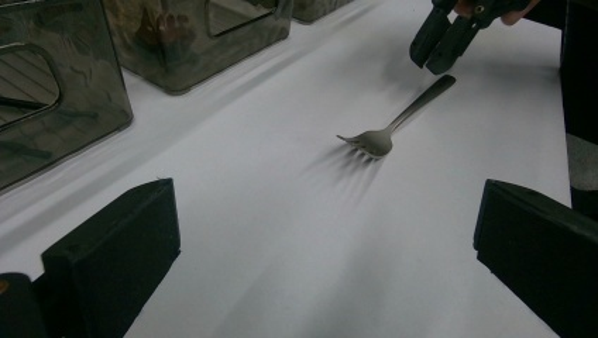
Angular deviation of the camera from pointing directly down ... 43°
